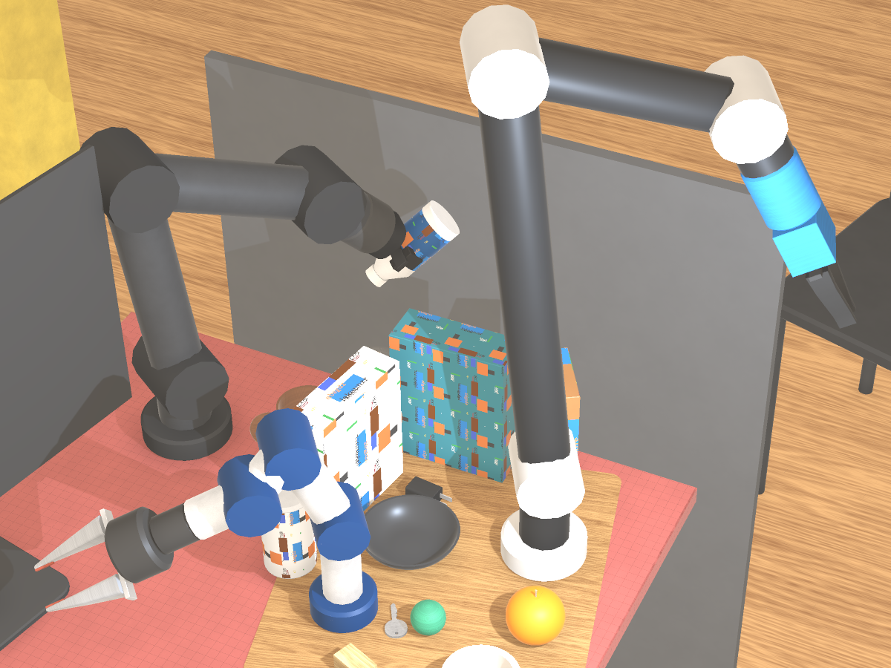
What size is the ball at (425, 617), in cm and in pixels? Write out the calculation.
True span ≈ 4.1 cm
Edge pixels: (410, 617), (445, 617)
Apparent span = 445 - 410 = 35 px
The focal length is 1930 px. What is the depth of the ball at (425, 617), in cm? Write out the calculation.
Distance from the camera = focal length * true span / apparent span = 1930 * 4.1 / 35 = 226.1 cm
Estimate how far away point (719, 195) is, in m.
2.549
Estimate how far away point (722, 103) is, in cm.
202.8
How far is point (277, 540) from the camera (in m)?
2.335
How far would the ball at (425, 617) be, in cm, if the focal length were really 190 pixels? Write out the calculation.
Distance from the camera = focal length * true span / apparent span = 190 * 4.1 / 35 = 22.3 cm
